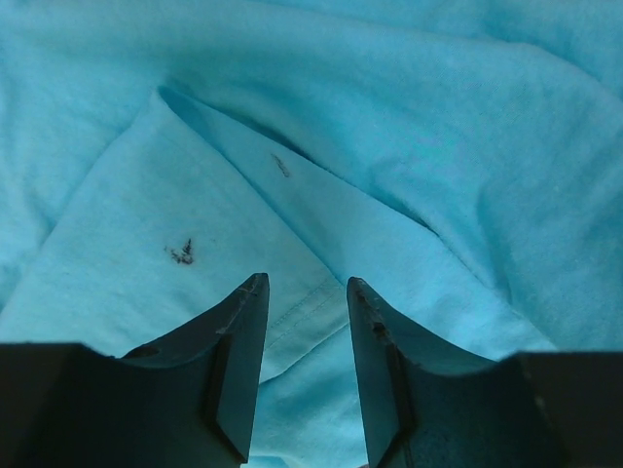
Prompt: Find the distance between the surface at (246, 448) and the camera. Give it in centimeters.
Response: 10.6

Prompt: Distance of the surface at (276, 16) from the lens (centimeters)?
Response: 13.6

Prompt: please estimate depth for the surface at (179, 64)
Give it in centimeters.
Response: 14.3

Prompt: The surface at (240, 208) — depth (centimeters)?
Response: 15.6

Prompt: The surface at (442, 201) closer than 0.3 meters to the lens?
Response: yes

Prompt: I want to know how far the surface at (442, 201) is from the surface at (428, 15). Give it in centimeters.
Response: 7.2

